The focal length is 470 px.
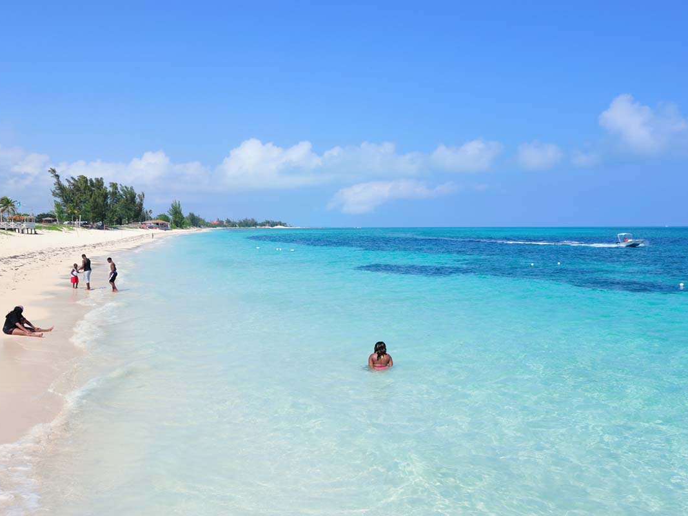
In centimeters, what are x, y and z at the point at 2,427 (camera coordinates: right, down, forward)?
(-554, 276, 766)

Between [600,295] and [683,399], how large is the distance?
1748cm

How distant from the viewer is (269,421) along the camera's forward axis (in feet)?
28.6

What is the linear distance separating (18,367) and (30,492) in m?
5.90

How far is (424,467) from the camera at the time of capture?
7191 mm

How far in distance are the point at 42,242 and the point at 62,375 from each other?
55.2 metres

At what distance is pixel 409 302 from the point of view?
75.2 ft

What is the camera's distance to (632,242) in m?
71.8

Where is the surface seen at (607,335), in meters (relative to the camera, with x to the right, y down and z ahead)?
(9.02, 2.66, 16.30)

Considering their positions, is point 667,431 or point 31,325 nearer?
point 667,431

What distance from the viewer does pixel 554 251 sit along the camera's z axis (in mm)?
68744

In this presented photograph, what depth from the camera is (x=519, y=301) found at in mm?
23709

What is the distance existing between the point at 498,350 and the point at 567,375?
2497 millimetres

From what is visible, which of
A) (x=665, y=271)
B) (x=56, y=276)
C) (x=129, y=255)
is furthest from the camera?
(x=129, y=255)

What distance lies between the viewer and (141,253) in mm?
53553

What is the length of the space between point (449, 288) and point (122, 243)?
6156cm

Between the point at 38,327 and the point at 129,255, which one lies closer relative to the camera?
the point at 38,327

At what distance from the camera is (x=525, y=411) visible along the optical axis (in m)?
9.43

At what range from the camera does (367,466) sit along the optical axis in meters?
7.22

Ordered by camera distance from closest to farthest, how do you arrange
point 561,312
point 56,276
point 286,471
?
point 286,471, point 561,312, point 56,276

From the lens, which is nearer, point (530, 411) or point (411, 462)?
point (411, 462)

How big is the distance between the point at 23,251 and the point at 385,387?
45.6m

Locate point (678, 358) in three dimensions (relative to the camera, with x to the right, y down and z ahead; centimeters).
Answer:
(946, 284, 1347)
